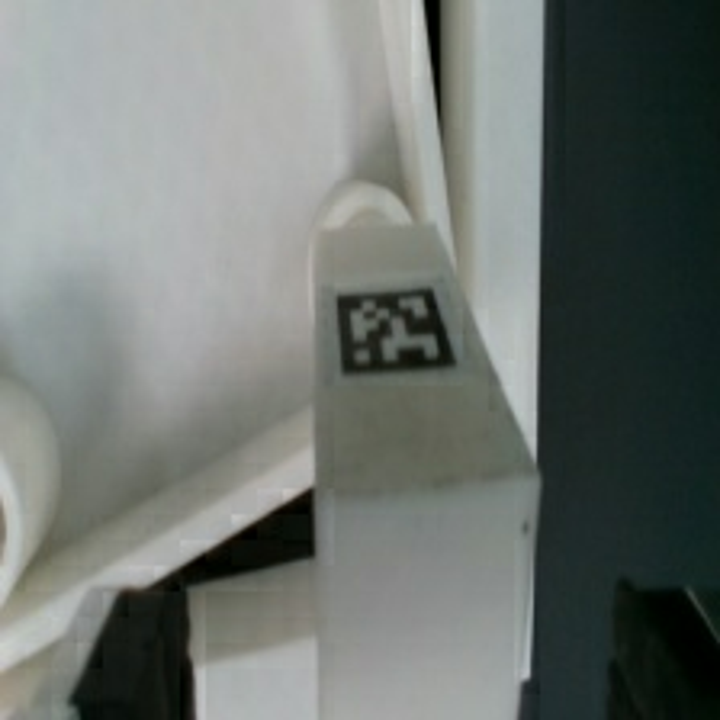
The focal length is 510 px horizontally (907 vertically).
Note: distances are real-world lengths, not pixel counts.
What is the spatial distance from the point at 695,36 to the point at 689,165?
0.083 feet

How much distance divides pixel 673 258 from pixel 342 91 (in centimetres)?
12.7

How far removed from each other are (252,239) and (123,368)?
0.150 ft

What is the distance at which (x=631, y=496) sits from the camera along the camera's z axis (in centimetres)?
19.6

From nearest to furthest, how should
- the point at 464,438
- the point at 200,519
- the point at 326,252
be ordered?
the point at 464,438 < the point at 326,252 < the point at 200,519

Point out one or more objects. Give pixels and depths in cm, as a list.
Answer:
- tabletop (162, 226): 15.6 cm
- leg (413, 451): 7.3 cm

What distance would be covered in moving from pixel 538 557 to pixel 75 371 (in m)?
0.164

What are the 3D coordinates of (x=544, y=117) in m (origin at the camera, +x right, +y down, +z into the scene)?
(0.061, -0.045, 0.173)

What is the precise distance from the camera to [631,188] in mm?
182

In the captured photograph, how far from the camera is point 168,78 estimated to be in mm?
152

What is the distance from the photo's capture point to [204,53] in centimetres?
15.2

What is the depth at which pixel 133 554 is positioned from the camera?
14.1 cm

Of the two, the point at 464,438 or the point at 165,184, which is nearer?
the point at 464,438

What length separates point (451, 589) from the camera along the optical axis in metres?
0.071

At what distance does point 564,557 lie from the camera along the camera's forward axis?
19.4cm

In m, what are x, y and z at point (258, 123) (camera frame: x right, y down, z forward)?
(-0.033, -0.040, 0.157)

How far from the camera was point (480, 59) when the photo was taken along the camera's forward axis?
0.461ft
